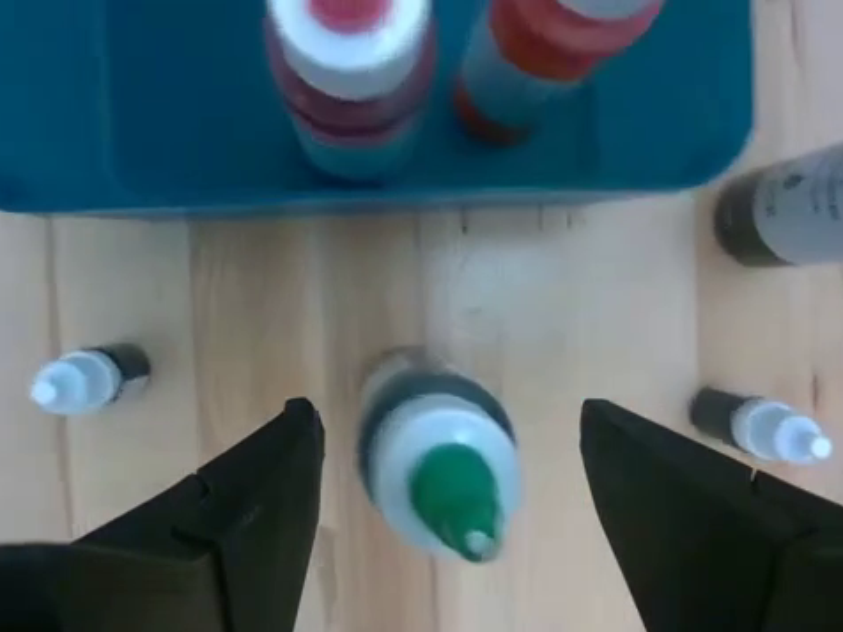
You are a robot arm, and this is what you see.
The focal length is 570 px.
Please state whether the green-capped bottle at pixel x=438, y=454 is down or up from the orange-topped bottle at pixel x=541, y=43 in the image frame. down
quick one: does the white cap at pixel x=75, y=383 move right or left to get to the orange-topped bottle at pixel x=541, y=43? right
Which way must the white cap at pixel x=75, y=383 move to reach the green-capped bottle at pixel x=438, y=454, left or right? right
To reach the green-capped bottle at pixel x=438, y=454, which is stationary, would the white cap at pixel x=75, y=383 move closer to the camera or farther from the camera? closer
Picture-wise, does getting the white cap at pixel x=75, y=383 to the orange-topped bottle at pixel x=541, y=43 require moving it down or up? up
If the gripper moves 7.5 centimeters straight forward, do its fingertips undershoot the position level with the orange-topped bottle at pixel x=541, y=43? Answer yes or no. no
